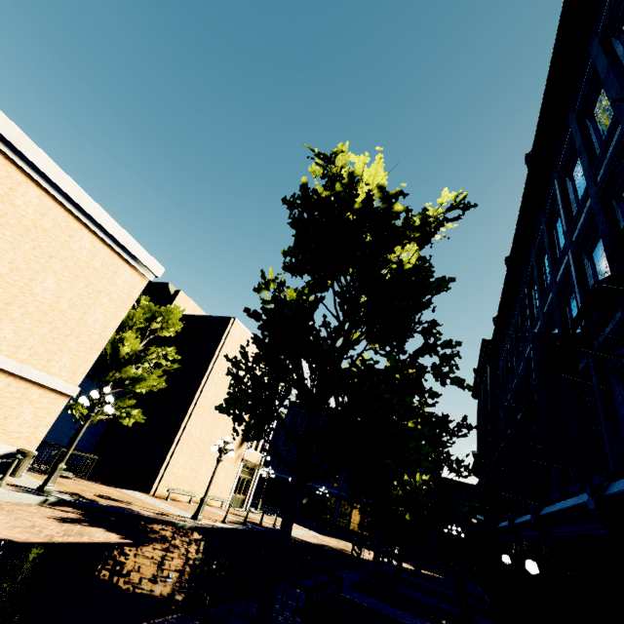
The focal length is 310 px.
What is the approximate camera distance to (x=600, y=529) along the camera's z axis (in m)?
5.70

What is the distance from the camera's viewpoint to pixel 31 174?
463 inches

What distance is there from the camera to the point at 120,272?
15078 millimetres

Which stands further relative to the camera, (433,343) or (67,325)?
(67,325)

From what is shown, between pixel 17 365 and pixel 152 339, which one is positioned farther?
pixel 152 339

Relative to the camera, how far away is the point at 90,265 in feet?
45.4

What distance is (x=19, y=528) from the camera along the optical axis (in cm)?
711

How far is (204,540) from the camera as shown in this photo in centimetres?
1152

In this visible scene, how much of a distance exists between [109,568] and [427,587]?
16578 millimetres

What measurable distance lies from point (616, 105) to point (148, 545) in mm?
15058

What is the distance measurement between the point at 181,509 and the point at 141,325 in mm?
9965

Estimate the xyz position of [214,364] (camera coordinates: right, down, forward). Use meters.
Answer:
(-6.64, 3.57, 21.34)

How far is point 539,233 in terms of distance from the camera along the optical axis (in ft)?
37.8

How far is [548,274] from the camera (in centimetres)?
1067

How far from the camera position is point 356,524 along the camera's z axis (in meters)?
35.4

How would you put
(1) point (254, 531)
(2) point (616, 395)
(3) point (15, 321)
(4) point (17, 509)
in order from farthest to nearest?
1. (1) point (254, 531)
2. (3) point (15, 321)
3. (4) point (17, 509)
4. (2) point (616, 395)

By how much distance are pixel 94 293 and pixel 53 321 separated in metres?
1.95

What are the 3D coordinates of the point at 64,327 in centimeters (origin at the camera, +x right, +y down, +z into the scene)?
(-1032, 63, 1303)

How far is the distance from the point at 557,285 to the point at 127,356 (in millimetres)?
19649

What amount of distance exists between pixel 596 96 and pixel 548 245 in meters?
4.15

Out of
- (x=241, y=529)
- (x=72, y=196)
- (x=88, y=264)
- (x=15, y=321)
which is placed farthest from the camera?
(x=241, y=529)

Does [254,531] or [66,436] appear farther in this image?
[66,436]

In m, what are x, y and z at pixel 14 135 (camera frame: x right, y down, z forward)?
(-10.63, -6.31, 11.13)
